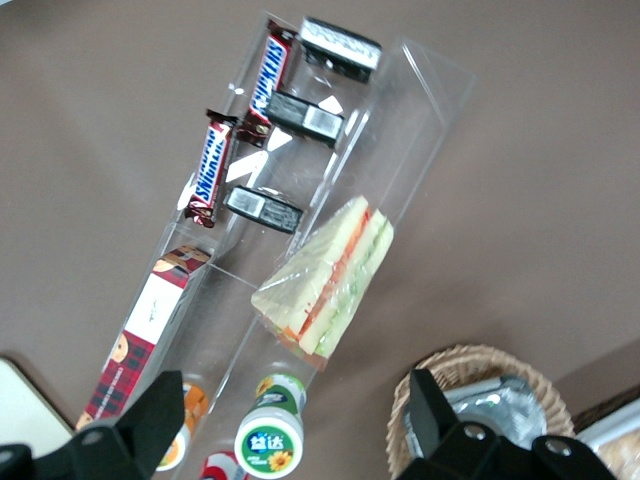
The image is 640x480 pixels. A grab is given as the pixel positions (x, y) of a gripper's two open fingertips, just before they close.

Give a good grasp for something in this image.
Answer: [[260, 230], [276, 184]]

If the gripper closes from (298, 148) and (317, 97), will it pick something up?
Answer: Yes

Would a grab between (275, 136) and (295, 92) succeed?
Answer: Yes

